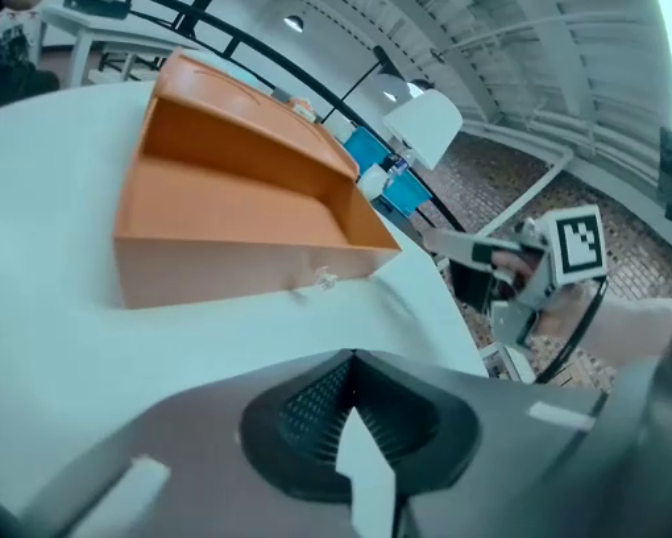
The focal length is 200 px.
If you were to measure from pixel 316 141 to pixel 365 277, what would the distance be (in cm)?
19.2

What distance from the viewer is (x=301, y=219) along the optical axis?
0.731ft

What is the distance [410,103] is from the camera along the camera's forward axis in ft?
1.389

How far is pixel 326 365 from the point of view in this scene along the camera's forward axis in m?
0.090

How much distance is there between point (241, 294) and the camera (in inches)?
4.80

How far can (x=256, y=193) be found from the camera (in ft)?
0.630

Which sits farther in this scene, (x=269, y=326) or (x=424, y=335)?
(x=424, y=335)

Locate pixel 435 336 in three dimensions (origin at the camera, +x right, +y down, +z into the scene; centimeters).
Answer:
(15.3, 10.8, 28.2)

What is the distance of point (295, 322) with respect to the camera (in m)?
0.141

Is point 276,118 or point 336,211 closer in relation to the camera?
point 276,118

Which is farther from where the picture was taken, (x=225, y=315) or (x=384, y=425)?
(x=225, y=315)

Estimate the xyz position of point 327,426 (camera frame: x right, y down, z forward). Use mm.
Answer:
(-5, 76, 84)

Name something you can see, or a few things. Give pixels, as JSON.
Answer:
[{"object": "small pale catch", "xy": [320, 277]}]

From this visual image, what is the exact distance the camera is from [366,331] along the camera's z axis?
18.6 centimetres

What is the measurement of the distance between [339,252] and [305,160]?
0.129 metres

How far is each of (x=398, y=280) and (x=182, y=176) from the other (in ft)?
1.006

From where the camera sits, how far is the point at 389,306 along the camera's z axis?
242mm

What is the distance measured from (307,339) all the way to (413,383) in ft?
0.282
